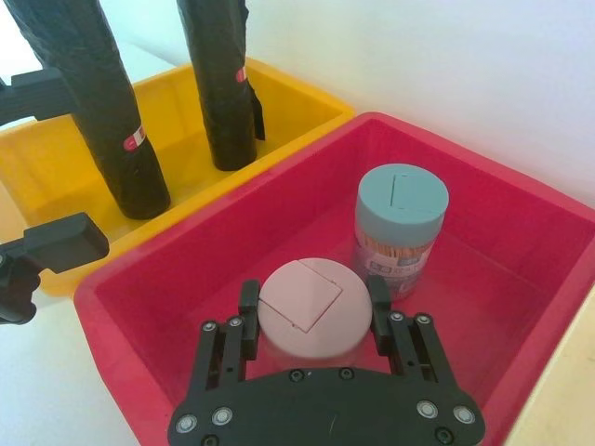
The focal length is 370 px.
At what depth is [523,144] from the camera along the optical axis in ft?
0.849

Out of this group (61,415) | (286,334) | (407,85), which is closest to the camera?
(286,334)

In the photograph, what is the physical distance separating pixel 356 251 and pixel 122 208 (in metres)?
0.193

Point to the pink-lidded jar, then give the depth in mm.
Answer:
(307,323), 155 mm

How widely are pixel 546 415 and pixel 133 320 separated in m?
0.231

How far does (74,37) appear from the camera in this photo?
0.195 meters

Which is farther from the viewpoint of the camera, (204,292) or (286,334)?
(204,292)

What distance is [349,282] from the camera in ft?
0.543

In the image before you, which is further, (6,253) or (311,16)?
(311,16)

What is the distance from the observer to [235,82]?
28.2cm

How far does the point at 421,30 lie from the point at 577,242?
0.591 feet

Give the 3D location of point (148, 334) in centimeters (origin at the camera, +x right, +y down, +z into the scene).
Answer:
(-8.9, 6.6, 21.5)

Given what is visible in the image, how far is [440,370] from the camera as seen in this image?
12.8 centimetres

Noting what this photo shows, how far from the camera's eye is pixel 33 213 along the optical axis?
303mm

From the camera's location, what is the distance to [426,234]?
0.640 ft

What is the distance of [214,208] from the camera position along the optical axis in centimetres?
21.4

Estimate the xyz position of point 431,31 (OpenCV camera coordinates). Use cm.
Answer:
(9.7, -14.0, 26.4)

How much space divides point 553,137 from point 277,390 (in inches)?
9.71
